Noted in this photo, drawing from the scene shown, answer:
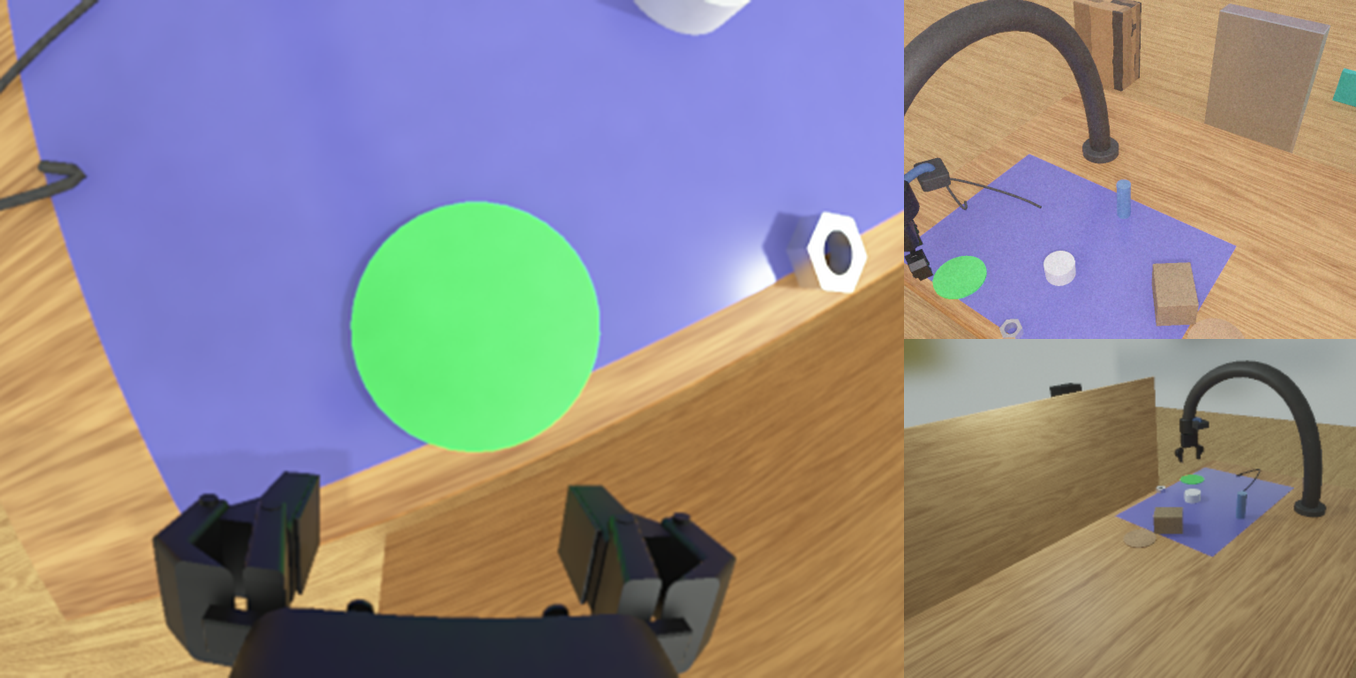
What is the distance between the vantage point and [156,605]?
1.046 meters

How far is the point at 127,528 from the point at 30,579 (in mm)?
1318

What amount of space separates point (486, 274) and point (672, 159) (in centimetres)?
9.3

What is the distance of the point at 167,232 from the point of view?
0.197m

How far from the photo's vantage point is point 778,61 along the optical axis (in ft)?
0.685

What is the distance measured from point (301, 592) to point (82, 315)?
0.523ft

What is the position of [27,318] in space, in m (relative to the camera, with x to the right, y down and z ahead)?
(-0.187, -0.009, 0.196)

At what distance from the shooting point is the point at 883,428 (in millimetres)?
629

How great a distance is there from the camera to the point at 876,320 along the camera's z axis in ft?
3.154

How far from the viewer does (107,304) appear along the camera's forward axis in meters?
0.198

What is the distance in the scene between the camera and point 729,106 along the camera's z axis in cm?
20.9

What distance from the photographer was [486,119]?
7.98 inches

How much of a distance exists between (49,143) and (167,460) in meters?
0.150

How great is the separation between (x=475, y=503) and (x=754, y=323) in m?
0.898

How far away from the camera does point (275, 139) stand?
19.7 centimetres

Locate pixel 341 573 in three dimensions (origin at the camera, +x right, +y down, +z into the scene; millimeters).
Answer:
(-222, 485, 1066)

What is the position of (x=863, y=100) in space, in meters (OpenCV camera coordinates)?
(0.213, -0.120, 0.214)
